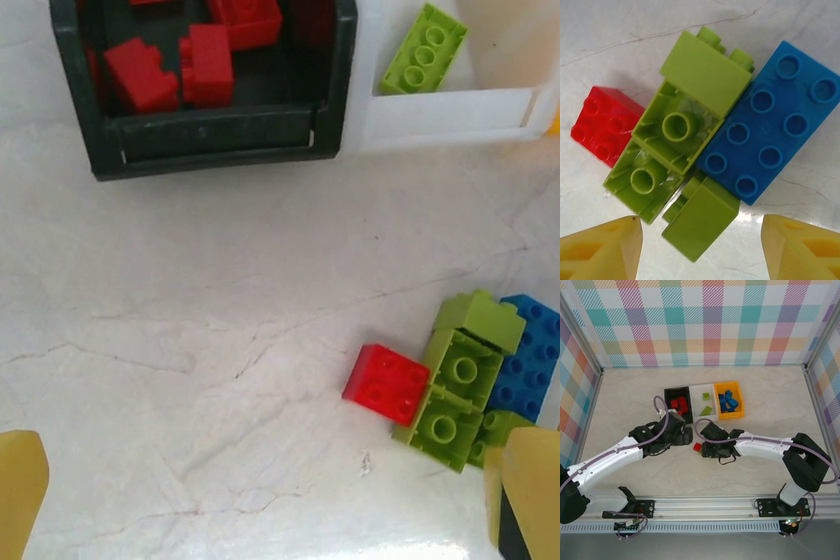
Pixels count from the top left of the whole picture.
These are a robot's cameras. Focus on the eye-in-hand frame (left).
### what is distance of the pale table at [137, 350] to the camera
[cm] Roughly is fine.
23 centimetres

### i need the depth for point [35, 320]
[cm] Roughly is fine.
22 centimetres

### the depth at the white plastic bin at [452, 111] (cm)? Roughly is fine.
24 centimetres

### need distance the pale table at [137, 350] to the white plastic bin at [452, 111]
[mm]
201 millimetres

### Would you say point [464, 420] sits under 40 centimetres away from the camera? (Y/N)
Y

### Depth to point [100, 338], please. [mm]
225 millimetres

